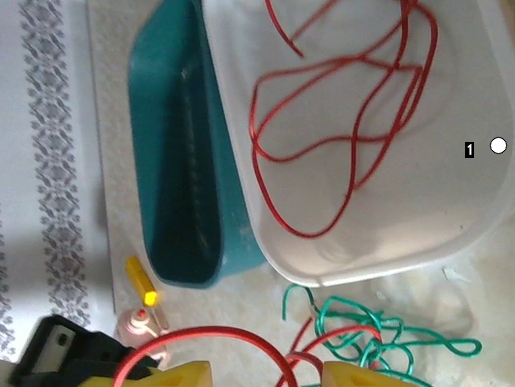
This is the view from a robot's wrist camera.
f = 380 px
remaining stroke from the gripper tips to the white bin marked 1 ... 0.116m
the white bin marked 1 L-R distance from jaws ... Right 0.114m
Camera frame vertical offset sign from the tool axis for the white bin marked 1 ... Up
